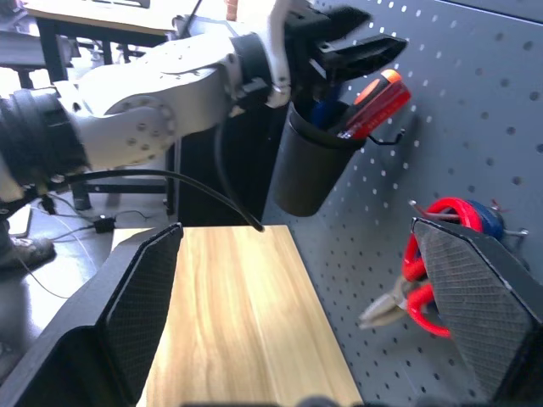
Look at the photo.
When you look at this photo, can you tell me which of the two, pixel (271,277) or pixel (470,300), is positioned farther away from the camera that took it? pixel (271,277)
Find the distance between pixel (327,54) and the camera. 24.0 cm
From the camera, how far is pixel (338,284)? 42.9 cm
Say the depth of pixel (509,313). 6.5 cm
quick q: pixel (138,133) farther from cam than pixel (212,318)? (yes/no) no
